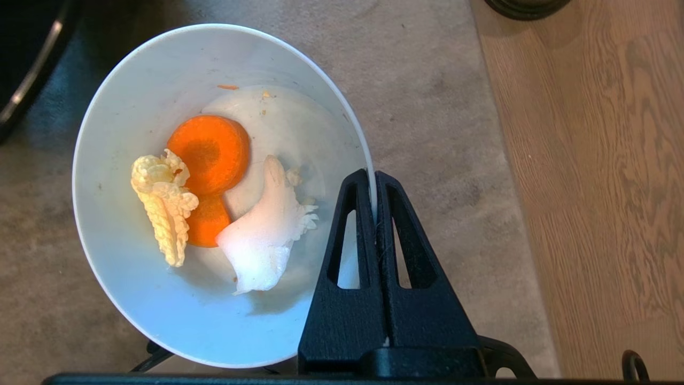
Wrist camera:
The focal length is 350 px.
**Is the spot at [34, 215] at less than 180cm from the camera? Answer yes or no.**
Yes

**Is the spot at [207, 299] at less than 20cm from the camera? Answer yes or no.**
Yes

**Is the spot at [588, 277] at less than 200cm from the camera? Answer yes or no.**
Yes

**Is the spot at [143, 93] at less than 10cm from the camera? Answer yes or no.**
No

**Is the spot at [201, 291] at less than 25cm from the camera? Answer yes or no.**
Yes

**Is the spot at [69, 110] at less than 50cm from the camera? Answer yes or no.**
No

